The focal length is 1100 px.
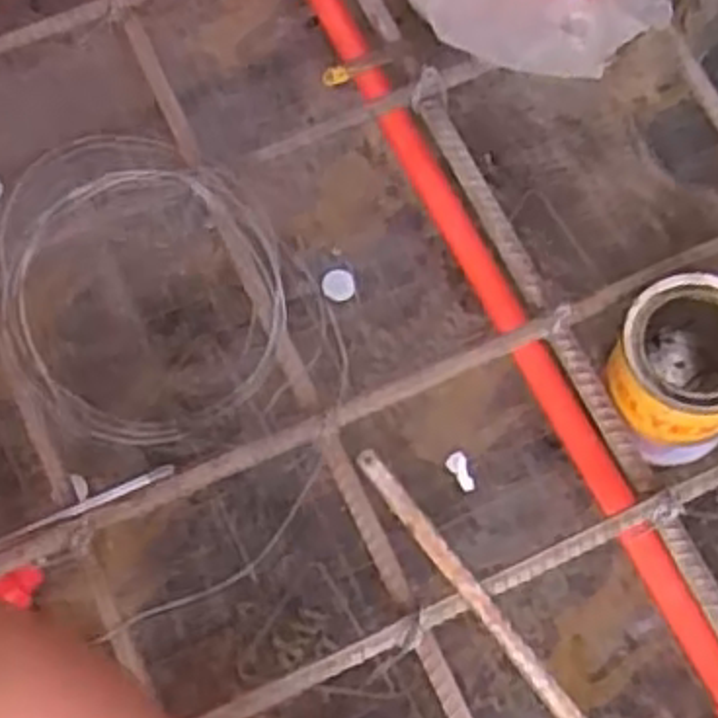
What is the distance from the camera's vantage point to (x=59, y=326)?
0.743 meters

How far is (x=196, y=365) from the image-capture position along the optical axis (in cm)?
73.0

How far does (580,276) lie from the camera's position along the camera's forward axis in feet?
2.465

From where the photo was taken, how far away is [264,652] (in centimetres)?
65.5

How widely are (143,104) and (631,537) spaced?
0.434m

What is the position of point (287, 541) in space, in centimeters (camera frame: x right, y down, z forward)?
(-4.4, 11.3, 67.1)

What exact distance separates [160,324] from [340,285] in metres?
0.126

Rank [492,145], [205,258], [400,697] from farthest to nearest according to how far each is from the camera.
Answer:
[492,145] → [205,258] → [400,697]

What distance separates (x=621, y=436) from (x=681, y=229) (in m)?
0.188

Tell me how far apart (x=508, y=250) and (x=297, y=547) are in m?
0.230

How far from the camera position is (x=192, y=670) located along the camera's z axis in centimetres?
65.0

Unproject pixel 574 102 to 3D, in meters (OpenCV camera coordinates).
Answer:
(0.154, -0.182, 0.805)

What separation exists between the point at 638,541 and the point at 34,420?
0.366m

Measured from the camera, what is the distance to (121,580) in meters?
0.679

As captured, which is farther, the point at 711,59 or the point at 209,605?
the point at 711,59

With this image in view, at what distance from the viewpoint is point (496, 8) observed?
0.723m

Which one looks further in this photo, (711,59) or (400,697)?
(711,59)

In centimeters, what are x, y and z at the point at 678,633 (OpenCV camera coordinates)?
(18.7, 16.1, 63.7)

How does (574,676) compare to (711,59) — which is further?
(711,59)

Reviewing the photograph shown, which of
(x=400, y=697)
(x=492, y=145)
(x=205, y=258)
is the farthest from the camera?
(x=492, y=145)

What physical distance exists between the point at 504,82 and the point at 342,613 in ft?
1.309

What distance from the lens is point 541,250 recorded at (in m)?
0.757

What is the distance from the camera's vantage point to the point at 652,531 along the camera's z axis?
0.639 m
